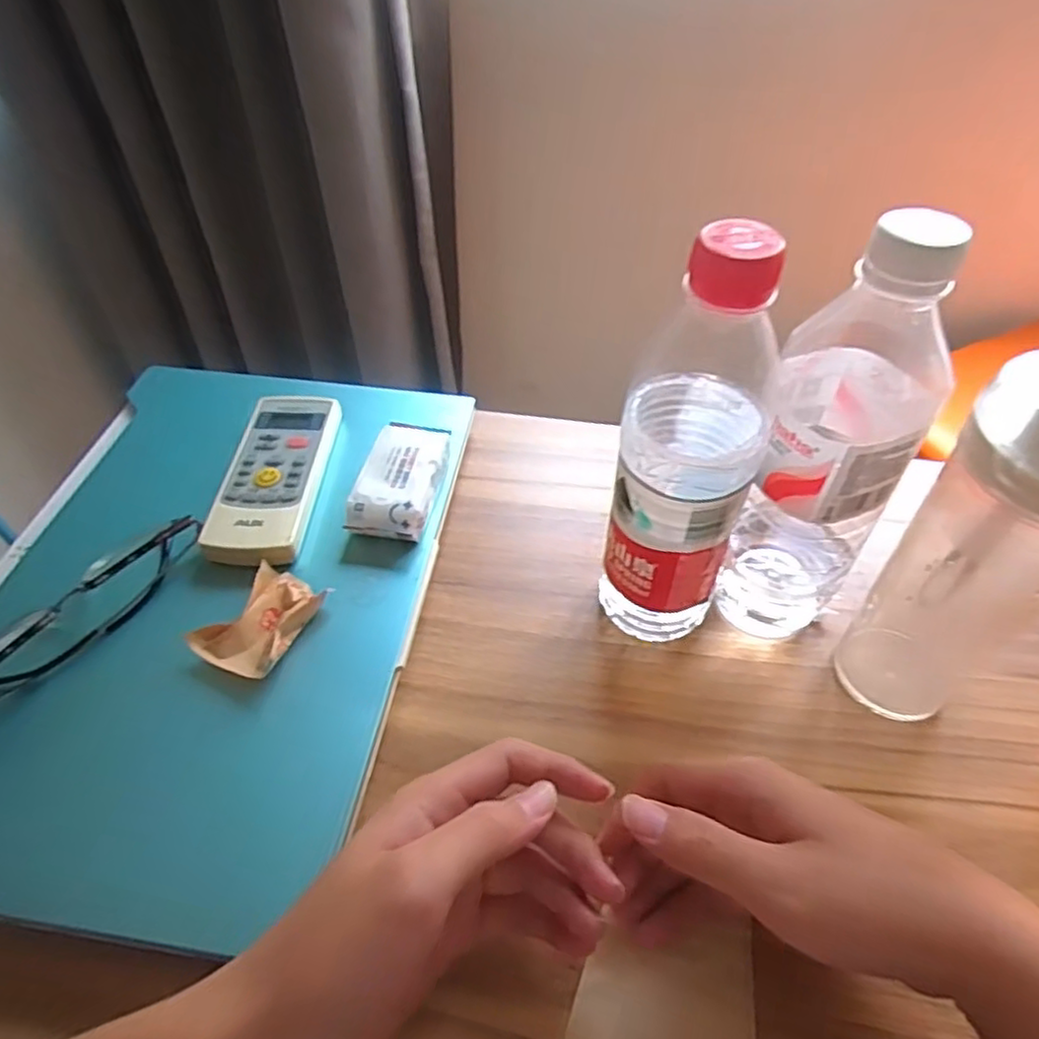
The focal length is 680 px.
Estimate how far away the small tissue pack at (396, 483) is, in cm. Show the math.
Edge pixels: (418, 427), (378, 538)
True span parallel to the image plane ≈ 7.3 cm
Span in pixels = √((418 - 378)² + (538 - 427)²) = 118 px
Distance from the camera = focal length × true span / span in pixels = 680 × 7.3 / 118 = 42.1 cm
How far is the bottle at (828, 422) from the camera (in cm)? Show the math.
Edge pixels: (958, 216), (731, 625)
True span parallel to the image plane ≈ 22.2 cm
Span in pixels = √((958 - 731)² + (625 - 216)²) = 468 px
Distance from the camera = focal length × true span / span in pixels = 680 × 22.2 / 468 = 32.3 cm
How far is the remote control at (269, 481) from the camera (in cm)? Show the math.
Edge pixels: (297, 395), (241, 566)
True span parallel to the image plane ≈ 11.3 cm
Span in pixels = √((297 - 241)² + (566 - 395)²) = 180 px
Distance from the camera = focal length × true span / span in pixels = 680 × 11.3 / 180 = 42.7 cm
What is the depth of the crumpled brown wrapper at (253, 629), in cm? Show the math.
Edge pixels: (292, 574), (217, 668)
True span parallel to the image plane ≈ 6.5 cm
Span in pixels = √((292 - 217)² + (668 - 574)²) = 120 px
Distance from the camera = focal length × true span / span in pixels = 680 × 6.5 / 120 = 36.8 cm
